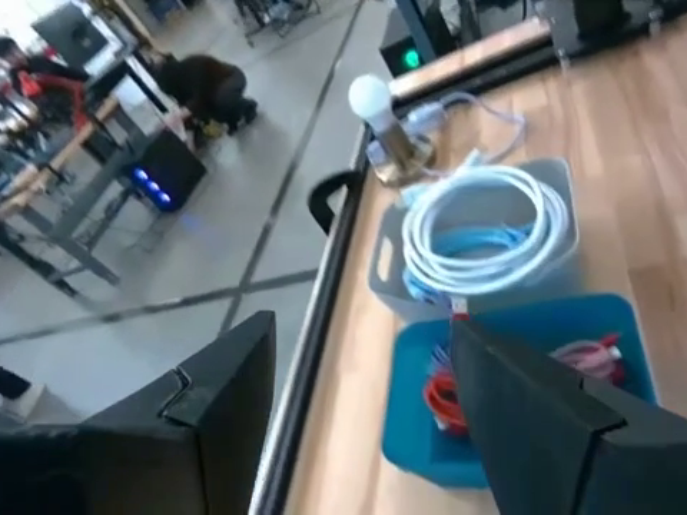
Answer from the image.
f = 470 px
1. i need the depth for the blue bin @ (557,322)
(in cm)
37.9
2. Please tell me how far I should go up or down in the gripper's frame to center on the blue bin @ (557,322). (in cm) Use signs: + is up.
-12.1
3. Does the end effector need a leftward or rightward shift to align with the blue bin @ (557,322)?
right
